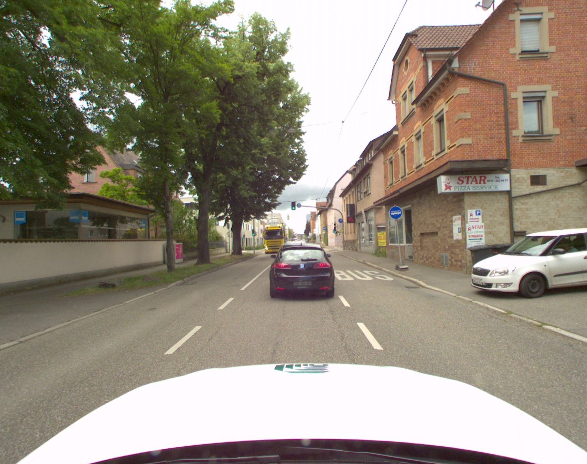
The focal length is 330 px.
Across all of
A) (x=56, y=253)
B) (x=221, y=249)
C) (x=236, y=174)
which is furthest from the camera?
(x=221, y=249)

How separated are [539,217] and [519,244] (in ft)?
14.1

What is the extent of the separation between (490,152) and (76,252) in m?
17.5

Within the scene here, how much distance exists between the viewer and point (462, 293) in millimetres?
8708

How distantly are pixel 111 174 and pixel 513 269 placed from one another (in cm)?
2881

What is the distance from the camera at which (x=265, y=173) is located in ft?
107

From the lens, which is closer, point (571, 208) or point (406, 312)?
point (406, 312)

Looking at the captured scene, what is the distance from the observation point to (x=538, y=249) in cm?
793

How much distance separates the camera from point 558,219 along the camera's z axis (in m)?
11.9

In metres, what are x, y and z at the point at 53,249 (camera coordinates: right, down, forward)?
(-9.64, 0.71, 13.37)

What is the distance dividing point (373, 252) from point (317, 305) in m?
20.0

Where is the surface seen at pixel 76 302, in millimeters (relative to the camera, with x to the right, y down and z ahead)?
(-6187, 1973, 9450)

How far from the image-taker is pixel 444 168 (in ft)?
38.8

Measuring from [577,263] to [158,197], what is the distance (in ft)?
51.7

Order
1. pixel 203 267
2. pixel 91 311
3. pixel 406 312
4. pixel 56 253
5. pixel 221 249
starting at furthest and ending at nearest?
pixel 221 249 → pixel 203 267 → pixel 56 253 → pixel 91 311 → pixel 406 312

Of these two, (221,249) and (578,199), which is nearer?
(578,199)

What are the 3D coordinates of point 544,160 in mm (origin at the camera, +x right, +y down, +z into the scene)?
(9185, -2561, 12036)

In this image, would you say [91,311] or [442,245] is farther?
[442,245]

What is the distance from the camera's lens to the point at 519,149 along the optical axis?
1211 cm

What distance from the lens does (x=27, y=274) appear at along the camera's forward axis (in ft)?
39.6

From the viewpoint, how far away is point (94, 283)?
13296mm

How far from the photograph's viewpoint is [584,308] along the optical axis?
245 inches

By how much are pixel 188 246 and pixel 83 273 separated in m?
15.0
